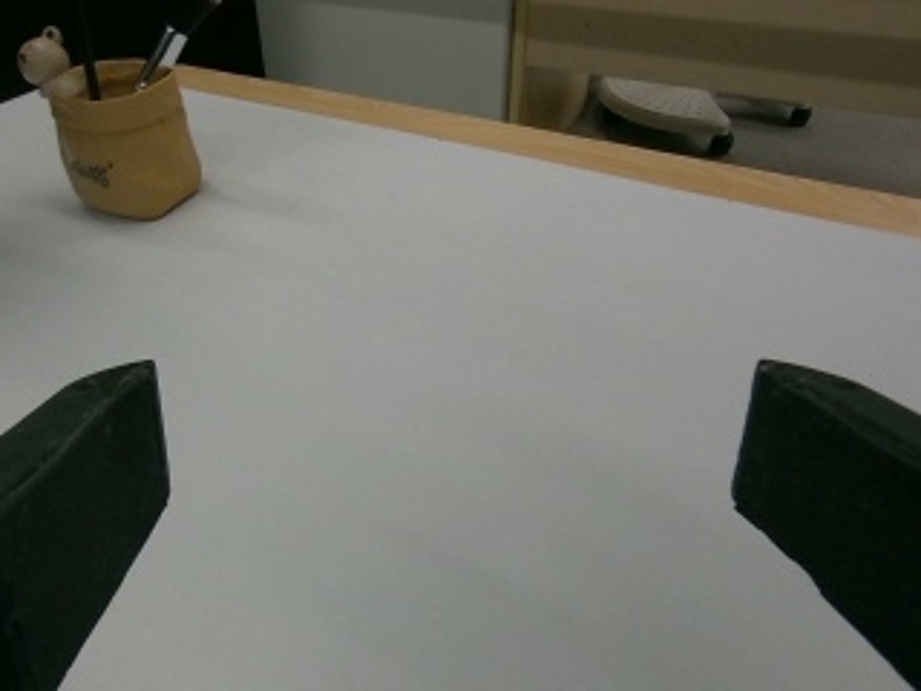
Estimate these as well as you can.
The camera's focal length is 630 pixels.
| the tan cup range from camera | 36.6 cm. |
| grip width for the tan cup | 7.8 cm. |
